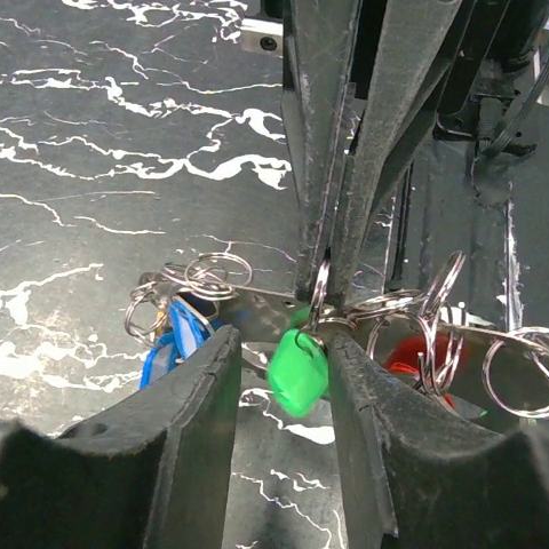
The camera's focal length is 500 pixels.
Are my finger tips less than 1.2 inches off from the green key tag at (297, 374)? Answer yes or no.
yes
